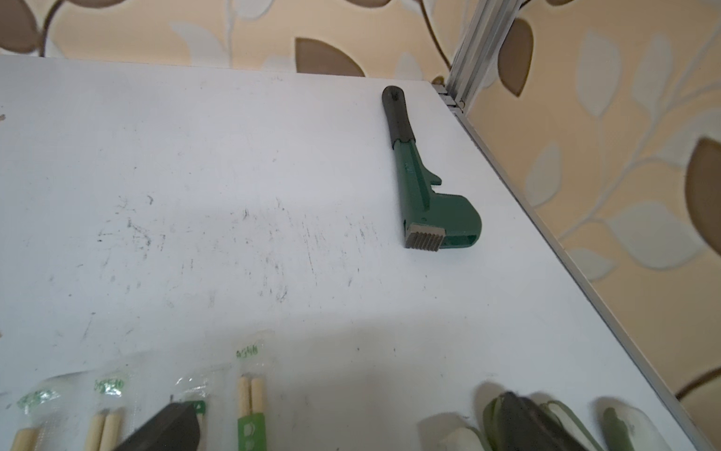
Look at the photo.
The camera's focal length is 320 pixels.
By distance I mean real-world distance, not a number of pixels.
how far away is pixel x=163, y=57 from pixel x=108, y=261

28.0 cm

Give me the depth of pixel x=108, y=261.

18.8 cm

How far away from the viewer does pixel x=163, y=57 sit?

36.5 cm

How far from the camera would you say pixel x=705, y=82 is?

25.5 cm

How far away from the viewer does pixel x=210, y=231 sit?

22.0 cm

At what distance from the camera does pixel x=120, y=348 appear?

15.8 cm

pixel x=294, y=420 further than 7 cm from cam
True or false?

true

